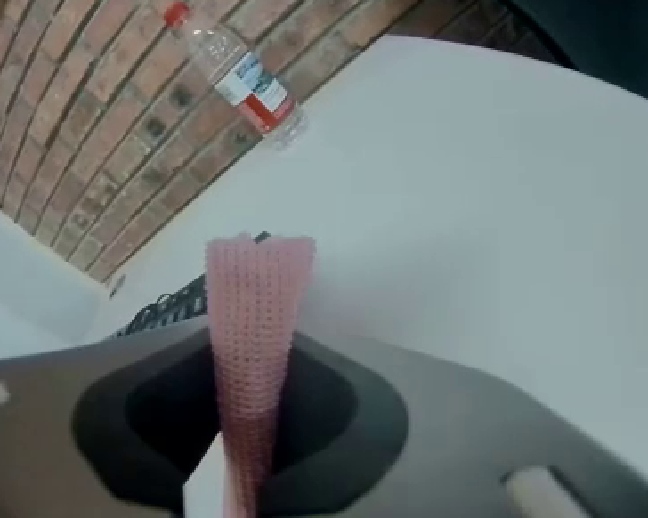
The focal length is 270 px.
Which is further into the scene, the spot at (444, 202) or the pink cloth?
spot at (444, 202)

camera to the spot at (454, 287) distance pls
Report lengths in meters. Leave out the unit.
0.137

